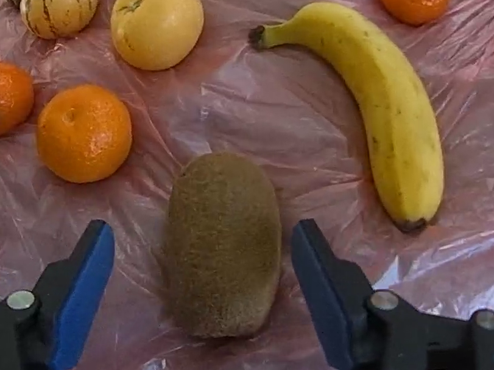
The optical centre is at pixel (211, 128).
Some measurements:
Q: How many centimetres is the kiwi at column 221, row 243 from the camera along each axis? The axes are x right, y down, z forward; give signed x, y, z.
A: 0.7, 3.9, 12.3
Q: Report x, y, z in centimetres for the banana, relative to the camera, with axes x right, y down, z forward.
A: 7.7, -1.6, 14.2
